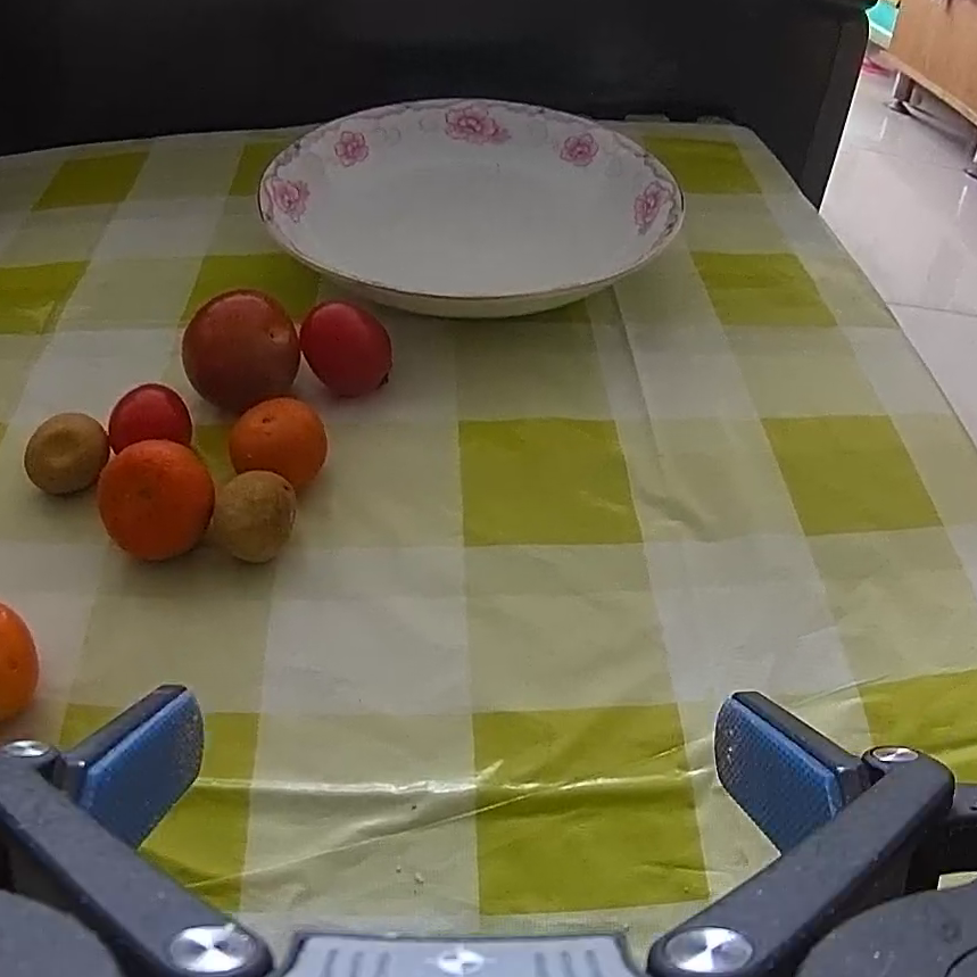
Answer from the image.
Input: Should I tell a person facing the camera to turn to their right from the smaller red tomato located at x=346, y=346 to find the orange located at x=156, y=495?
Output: Yes.
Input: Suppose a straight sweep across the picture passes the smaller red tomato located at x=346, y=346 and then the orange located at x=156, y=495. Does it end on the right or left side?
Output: Left.
